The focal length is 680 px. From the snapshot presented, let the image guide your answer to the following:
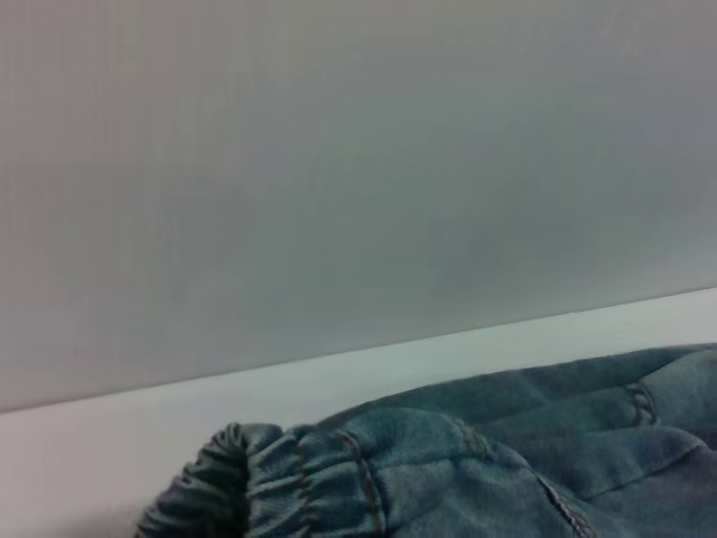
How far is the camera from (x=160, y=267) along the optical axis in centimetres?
26.5

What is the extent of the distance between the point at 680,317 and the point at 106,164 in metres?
0.36

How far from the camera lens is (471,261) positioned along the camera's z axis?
340 millimetres

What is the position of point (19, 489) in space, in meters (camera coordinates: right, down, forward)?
(-0.123, 0.080, 0.254)

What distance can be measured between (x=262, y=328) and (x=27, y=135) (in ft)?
0.45

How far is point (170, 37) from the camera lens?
20.1 cm

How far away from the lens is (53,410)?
27.9cm

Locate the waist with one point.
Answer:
[259,483]

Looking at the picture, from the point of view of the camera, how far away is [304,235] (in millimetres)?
282

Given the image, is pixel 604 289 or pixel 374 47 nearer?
pixel 374 47

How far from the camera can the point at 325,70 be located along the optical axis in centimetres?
22.9

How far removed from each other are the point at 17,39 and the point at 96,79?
0.02m

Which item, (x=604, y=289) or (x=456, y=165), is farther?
(x=604, y=289)

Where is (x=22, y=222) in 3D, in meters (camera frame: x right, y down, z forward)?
(-0.109, -0.016, 0.228)

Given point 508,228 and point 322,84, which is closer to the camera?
point 322,84

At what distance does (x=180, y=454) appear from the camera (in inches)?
11.05

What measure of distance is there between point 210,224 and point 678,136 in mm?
226

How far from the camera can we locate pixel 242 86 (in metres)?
0.22
